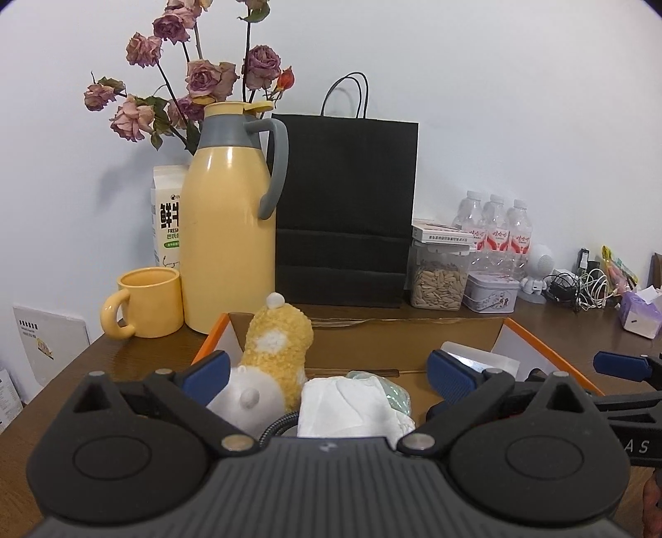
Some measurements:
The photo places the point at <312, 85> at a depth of 53.8cm.
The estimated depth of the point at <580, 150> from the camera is 56.8cm.
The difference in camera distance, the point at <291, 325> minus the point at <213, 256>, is -12.0cm.
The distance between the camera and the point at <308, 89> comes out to 54.0cm.
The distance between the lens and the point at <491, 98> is 54.2cm.
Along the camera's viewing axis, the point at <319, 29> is 49.9cm out.
